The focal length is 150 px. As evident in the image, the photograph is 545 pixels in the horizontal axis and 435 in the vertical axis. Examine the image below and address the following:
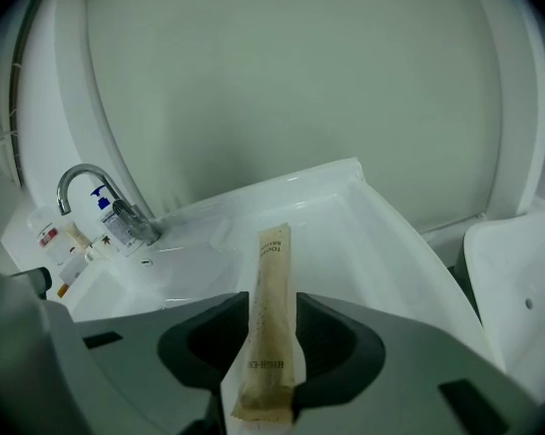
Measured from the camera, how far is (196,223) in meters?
0.338

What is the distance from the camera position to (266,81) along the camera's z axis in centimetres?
28.5

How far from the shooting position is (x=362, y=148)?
340mm

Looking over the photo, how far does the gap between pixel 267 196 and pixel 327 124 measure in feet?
0.783

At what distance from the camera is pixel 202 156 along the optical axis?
1.326 ft

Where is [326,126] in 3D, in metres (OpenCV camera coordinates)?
(0.133, -0.226, 0.326)

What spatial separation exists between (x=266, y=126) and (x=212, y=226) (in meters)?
0.277

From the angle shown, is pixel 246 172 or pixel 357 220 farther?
pixel 246 172

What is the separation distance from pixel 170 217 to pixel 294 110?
41.4 centimetres

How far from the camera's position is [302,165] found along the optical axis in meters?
0.386

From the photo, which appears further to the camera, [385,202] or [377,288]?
[385,202]

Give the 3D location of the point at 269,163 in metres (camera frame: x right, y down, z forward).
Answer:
(-0.010, -0.148, 0.396)

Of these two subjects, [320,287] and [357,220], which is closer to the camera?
[320,287]

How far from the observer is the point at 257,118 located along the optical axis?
33.6 centimetres

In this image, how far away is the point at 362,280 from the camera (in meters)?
0.129

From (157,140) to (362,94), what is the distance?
0.600 meters

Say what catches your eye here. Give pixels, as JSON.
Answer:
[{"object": "packet", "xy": [270, 331]}]

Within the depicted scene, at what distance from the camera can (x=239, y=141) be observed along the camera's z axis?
1.222 feet
